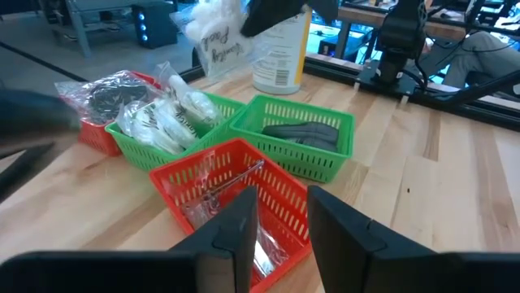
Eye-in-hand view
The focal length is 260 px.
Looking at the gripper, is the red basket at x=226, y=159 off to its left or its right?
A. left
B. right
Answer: A. left
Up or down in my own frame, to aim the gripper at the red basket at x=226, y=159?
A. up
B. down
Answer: B. down
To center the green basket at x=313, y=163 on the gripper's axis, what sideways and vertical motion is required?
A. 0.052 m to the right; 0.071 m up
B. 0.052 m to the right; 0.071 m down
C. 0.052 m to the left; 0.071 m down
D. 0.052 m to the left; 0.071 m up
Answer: B. 0.052 m to the right; 0.071 m down
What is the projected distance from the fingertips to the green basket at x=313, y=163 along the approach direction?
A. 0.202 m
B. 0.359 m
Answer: A. 0.202 m
